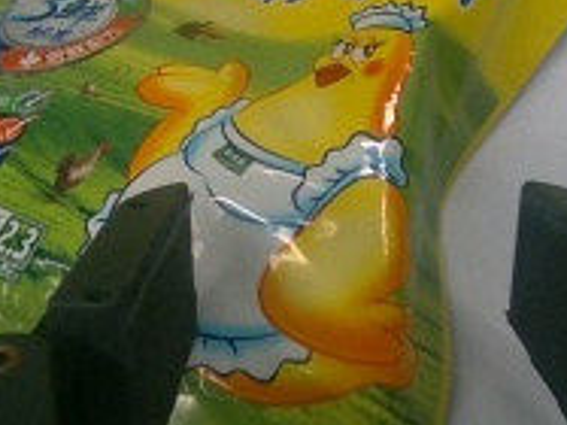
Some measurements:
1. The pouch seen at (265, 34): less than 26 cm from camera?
Yes.
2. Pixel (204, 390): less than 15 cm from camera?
Yes.
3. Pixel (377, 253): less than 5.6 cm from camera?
No.
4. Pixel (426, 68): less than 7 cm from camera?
No.
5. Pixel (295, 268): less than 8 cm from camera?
No.
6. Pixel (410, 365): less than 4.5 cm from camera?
No.
